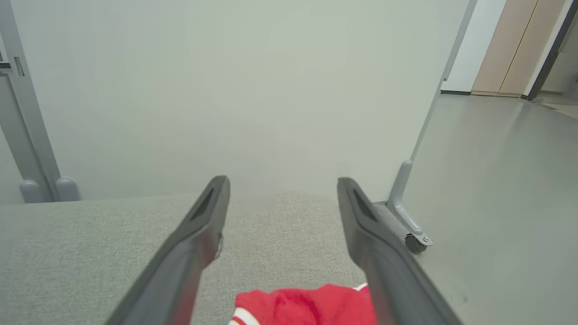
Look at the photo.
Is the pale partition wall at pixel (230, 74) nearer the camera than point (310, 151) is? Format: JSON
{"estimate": true}
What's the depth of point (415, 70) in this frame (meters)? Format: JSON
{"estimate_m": 0.74}
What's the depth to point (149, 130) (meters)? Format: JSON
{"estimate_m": 0.60}
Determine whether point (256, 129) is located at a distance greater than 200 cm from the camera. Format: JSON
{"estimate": false}
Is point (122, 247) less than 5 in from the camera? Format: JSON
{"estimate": false}
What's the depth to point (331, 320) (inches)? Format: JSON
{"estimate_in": 7}
